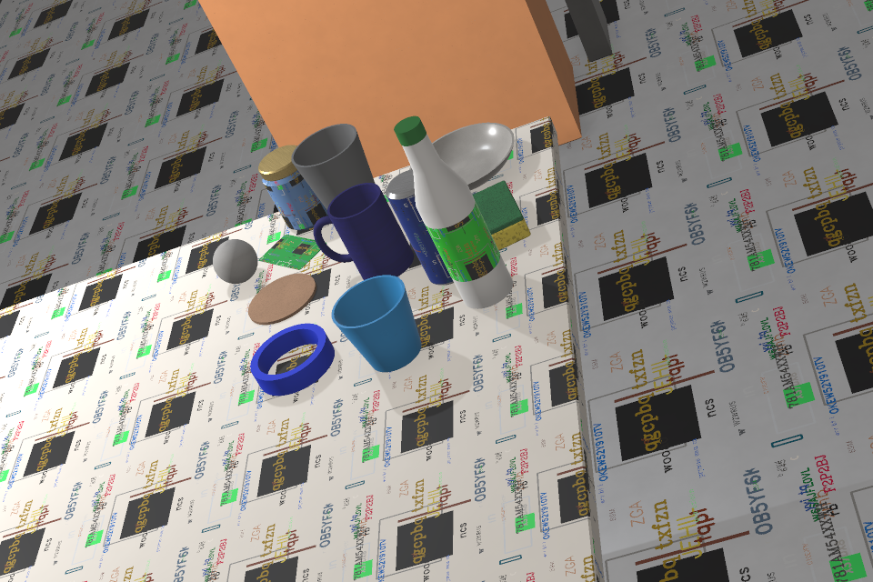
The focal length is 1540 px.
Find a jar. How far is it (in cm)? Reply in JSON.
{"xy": [290, 190], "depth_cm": 195.7}
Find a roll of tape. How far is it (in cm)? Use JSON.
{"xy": [302, 371], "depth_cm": 170.9}
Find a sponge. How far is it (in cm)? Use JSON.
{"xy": [502, 215], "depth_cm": 177.9}
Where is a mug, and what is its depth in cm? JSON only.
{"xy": [366, 232], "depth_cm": 178.3}
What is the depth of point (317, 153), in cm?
195.9
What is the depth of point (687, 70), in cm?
317.2
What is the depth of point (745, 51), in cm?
313.8
